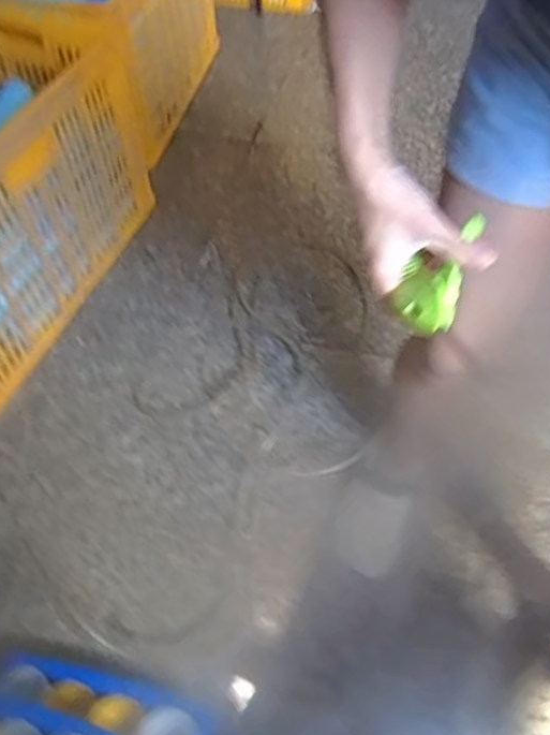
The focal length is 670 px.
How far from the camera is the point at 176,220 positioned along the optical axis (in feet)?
4.804

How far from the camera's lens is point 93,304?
133.5cm

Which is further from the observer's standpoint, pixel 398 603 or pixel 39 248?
pixel 39 248

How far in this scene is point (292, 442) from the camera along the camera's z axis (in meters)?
1.136

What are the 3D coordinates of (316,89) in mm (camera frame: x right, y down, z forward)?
(113, -711, 1690)

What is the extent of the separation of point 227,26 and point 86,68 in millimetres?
829

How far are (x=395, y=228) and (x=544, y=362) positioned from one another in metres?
0.757

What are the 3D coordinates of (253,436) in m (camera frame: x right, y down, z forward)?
(-0.030, 0.115, 1.155)

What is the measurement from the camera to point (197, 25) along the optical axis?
168.0 cm

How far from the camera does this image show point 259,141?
1610mm

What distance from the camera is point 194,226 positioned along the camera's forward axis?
145.6 cm

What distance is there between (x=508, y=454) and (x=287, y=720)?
519mm

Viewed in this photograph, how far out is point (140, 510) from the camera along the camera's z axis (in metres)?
1.096

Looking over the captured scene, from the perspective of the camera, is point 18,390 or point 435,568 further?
point 18,390

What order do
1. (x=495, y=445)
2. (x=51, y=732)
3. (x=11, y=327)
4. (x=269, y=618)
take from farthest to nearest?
(x=11, y=327) > (x=495, y=445) > (x=269, y=618) > (x=51, y=732)

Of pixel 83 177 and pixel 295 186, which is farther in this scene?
pixel 295 186

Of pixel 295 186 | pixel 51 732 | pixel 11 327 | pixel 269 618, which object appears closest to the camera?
pixel 51 732

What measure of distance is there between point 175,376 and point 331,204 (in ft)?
1.790

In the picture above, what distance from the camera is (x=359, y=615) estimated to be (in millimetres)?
972

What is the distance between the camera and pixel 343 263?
4.518 ft

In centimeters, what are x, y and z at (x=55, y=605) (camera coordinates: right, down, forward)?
(-30.9, 34.2, 103.0)

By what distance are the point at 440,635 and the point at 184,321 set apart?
711 millimetres

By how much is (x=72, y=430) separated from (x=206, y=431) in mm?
218
